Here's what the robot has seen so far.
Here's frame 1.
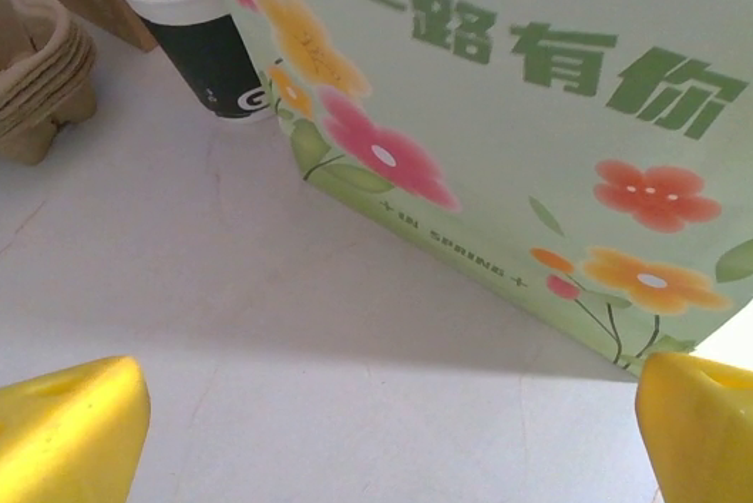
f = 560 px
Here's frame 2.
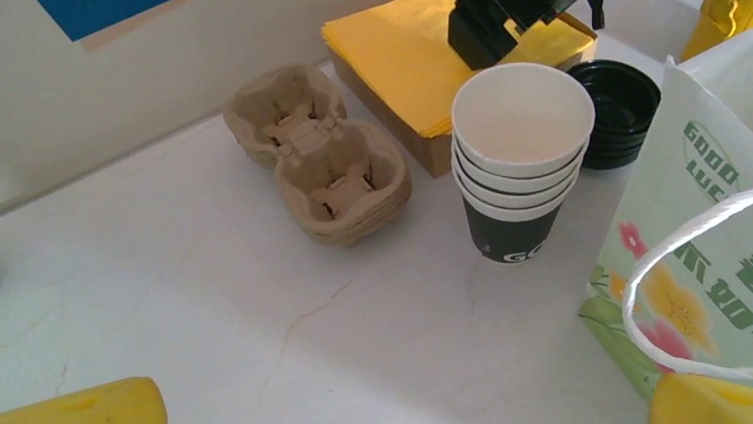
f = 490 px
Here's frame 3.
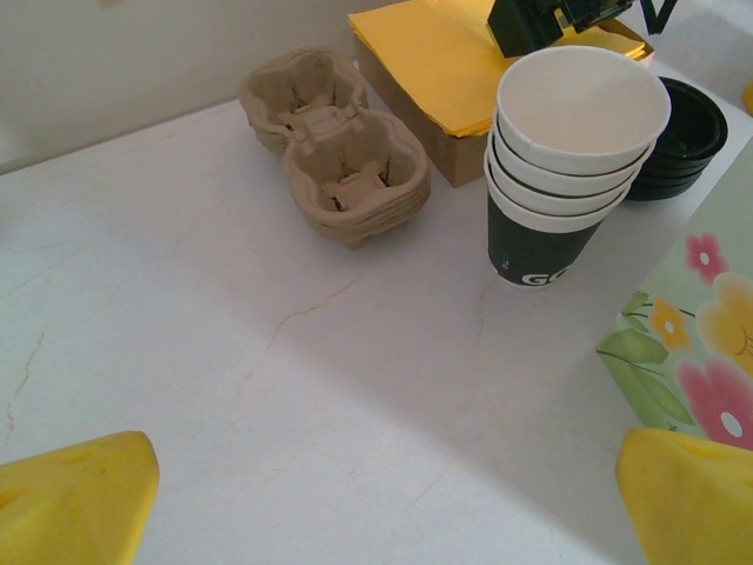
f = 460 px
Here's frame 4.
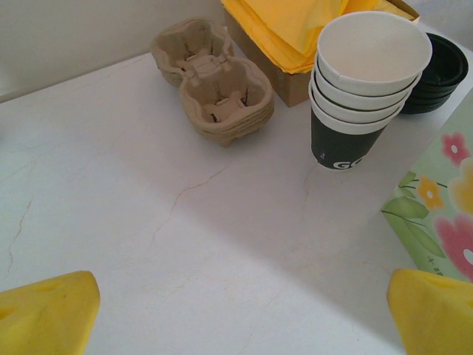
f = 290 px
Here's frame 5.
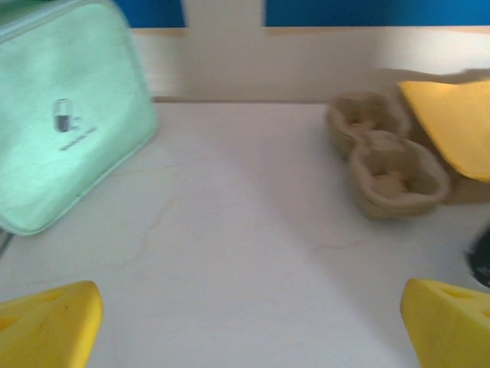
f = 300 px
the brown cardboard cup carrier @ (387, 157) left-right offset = 186 mm to the right
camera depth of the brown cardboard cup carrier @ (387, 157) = 402 mm
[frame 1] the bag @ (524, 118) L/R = Right
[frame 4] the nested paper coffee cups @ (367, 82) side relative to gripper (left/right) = Right
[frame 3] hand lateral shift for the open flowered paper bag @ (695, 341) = 154 mm to the right
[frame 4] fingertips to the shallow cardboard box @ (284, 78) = 333 mm
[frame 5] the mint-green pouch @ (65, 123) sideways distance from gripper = 221 mm to the left
